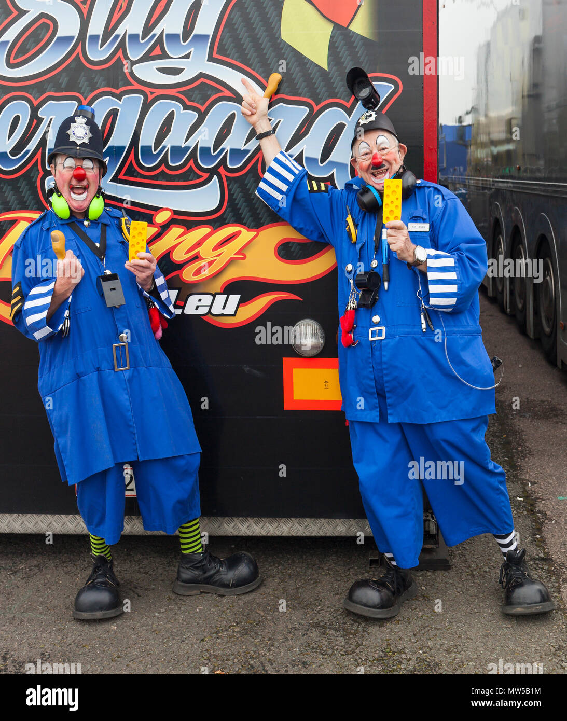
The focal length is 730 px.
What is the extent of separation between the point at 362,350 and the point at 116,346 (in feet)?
3.75

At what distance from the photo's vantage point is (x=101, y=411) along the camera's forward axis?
3.34 meters

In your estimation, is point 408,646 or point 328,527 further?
point 328,527

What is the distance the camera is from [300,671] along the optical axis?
3.06 m

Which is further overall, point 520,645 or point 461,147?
point 461,147

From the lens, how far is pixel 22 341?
381 cm

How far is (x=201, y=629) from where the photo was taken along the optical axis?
339 cm

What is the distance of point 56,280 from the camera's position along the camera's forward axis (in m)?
3.23

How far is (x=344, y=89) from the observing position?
345cm

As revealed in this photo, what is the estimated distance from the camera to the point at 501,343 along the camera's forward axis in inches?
353

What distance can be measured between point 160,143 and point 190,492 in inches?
67.9

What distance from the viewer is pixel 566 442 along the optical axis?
579 cm

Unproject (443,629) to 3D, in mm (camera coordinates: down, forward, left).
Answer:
(1236, 3330, -733)

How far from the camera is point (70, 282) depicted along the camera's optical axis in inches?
126

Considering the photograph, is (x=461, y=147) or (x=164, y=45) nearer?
(x=164, y=45)

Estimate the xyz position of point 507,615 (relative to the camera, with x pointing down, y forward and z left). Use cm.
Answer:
(120, 342, -105)

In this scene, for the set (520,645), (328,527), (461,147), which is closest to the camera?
(520,645)

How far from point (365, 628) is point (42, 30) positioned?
10.8 ft

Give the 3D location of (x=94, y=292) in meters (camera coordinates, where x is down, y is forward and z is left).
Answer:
(-0.31, 3.38, 0.88)

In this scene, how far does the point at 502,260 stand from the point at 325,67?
6.80 m

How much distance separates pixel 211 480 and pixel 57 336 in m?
1.11

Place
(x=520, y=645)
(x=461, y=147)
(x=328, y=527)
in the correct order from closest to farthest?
(x=520, y=645) → (x=328, y=527) → (x=461, y=147)
